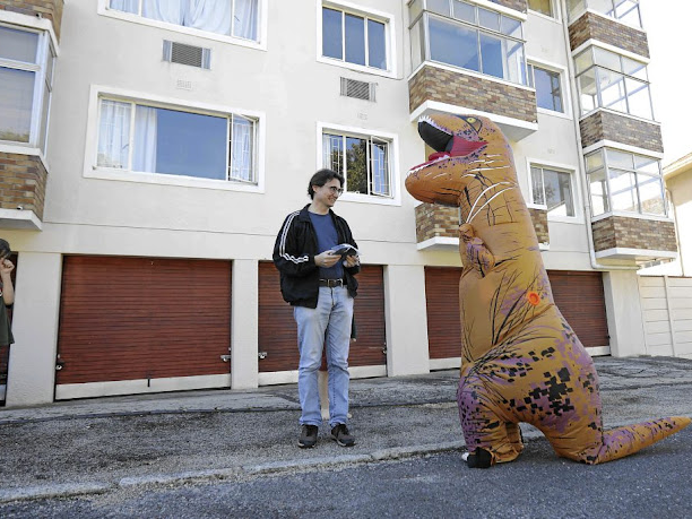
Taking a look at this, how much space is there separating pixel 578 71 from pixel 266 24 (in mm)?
8376

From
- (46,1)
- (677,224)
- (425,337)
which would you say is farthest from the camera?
(677,224)

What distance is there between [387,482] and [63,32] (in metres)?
8.01

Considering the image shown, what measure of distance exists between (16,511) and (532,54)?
12.8m

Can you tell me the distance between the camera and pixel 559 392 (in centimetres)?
240

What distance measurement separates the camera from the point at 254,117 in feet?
25.8

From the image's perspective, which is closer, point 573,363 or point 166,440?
point 573,363

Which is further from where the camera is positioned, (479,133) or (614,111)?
(614,111)

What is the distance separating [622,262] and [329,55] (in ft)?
28.2

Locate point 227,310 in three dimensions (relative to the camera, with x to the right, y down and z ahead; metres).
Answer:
(-2.00, 0.86, 7.33)

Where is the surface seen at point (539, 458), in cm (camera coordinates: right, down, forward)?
(120, 124, 277)

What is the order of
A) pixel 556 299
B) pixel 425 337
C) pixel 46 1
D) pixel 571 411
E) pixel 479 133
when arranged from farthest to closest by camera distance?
pixel 556 299
pixel 425 337
pixel 46 1
pixel 479 133
pixel 571 411

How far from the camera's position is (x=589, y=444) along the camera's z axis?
8.26 ft

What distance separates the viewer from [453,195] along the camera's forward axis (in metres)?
3.01

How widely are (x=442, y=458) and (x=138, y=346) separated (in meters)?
5.40

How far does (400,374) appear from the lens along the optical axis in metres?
8.19

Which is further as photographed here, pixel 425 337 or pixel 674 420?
pixel 425 337

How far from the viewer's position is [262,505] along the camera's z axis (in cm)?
210

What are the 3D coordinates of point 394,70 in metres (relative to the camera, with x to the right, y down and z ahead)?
(1.00, -3.95, 9.20)

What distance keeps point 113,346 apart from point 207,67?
4.95 m

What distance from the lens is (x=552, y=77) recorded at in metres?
11.7

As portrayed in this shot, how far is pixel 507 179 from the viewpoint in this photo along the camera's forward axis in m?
2.91

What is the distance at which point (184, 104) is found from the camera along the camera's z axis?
7.40 m
